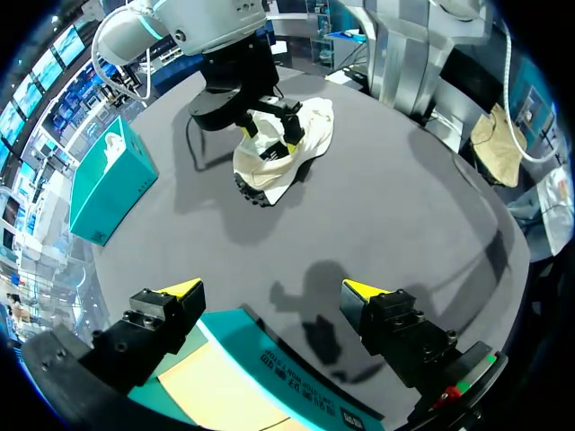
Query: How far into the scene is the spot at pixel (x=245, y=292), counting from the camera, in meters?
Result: The camera is 0.297 meters from the spot at pixel (x=245, y=292).
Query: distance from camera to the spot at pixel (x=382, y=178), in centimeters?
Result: Looks like 34.0 centimeters.
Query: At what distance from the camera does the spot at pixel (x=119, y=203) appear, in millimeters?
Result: About 375 millimeters from the camera.
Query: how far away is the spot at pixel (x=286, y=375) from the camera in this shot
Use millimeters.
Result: About 173 millimeters from the camera.
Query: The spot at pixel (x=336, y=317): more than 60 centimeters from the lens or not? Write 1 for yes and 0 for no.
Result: 0
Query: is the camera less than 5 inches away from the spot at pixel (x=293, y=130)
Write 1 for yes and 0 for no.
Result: 0
